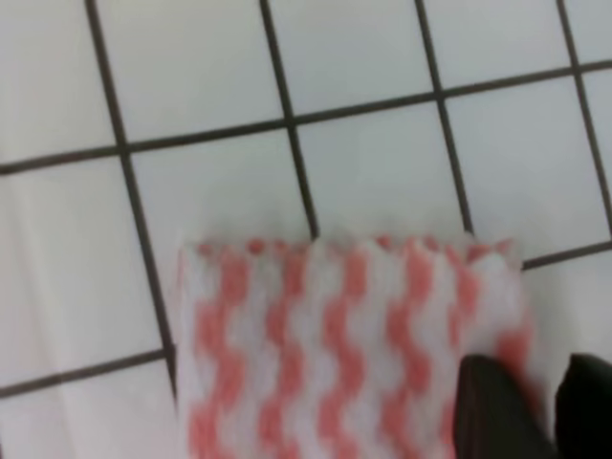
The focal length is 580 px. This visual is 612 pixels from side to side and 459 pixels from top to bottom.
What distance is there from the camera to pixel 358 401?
0.506 feet

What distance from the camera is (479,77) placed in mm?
150

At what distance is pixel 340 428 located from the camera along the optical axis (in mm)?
154

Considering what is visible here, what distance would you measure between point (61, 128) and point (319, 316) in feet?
0.255

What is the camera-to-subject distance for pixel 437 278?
0.156 meters

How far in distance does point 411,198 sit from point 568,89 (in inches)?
1.92

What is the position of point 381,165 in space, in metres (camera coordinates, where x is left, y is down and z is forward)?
(-0.022, -0.021, 0.151)

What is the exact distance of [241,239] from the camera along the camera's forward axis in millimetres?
157

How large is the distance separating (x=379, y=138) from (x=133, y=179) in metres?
0.064

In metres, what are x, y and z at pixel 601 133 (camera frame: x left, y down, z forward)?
(-0.081, -0.030, 0.155)

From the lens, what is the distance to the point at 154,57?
13.5cm

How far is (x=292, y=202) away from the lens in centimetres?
15.9

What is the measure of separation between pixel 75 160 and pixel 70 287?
1.29 inches

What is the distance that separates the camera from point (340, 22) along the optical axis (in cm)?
14.4

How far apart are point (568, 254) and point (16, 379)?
0.148 metres

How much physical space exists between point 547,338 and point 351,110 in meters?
0.089

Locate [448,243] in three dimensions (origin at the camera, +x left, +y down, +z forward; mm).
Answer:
(-43, -1, 164)

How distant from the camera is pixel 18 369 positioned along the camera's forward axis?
0.478 ft
